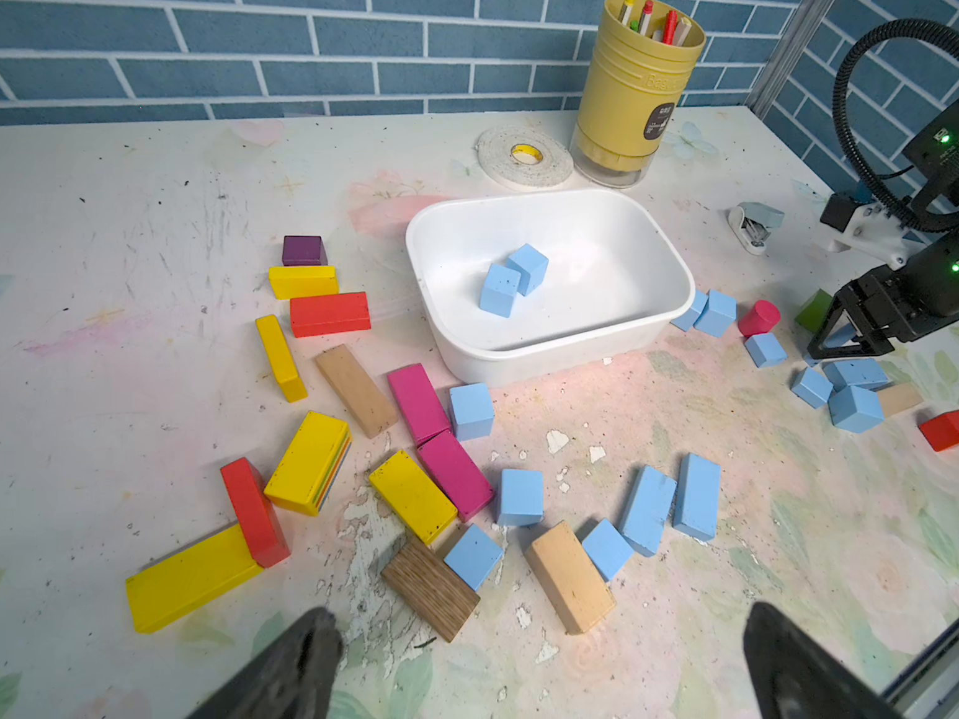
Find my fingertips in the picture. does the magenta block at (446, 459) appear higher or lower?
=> higher
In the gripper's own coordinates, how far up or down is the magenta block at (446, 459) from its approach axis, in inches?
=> down by 4.0
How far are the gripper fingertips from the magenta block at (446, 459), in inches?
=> 8.6
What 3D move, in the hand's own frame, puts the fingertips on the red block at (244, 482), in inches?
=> left by 7.1 / down by 3.2 / forward by 5.4
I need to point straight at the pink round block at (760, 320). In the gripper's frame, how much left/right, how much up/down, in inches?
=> right by 9.1 / down by 2.4
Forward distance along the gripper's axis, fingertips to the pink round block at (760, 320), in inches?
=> 13.6
